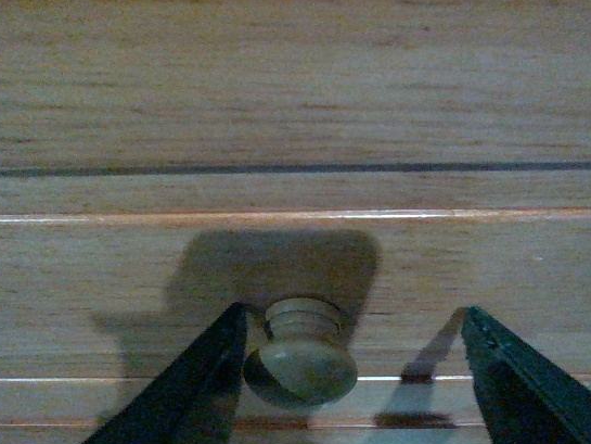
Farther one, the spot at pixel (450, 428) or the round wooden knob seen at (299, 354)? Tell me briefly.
The spot at pixel (450, 428) is the more distant one.
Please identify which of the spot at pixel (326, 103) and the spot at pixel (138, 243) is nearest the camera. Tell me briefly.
The spot at pixel (326, 103), I think.
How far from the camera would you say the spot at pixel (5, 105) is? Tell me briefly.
The spot at pixel (5, 105) sits about 6.7 centimeters away.
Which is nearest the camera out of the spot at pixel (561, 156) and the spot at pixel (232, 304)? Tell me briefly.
The spot at pixel (561, 156), it seems.
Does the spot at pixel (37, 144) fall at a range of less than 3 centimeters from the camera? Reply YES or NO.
NO
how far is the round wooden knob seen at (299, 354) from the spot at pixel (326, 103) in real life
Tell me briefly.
It comes to 4.8 centimeters.
